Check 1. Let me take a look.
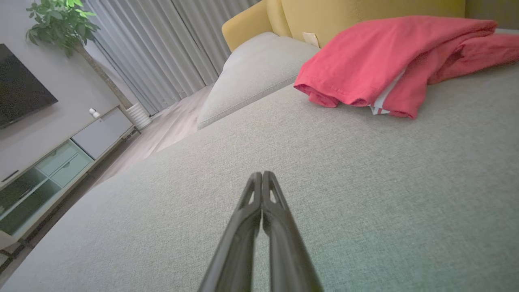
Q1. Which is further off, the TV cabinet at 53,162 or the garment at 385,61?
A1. The TV cabinet.

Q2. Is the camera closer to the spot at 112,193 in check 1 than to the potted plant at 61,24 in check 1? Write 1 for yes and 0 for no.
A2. 1

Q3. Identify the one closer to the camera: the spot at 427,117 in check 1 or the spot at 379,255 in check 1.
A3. The spot at 379,255 in check 1.

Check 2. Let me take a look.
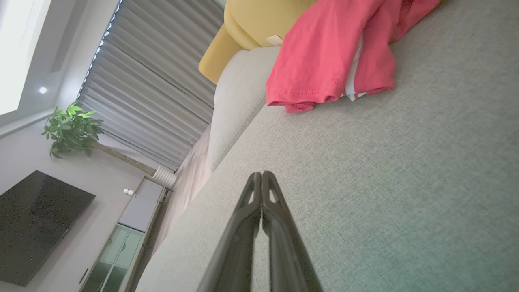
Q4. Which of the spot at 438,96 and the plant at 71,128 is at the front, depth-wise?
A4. The spot at 438,96.

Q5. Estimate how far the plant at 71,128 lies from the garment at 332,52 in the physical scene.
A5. 3.76 metres.

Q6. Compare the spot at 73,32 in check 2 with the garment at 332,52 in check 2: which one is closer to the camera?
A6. The garment at 332,52 in check 2.

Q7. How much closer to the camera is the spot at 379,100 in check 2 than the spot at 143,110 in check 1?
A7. 3.16 metres.

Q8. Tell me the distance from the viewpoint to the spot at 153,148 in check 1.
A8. 2.09 metres.

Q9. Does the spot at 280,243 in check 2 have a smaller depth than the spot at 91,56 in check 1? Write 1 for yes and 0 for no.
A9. 1

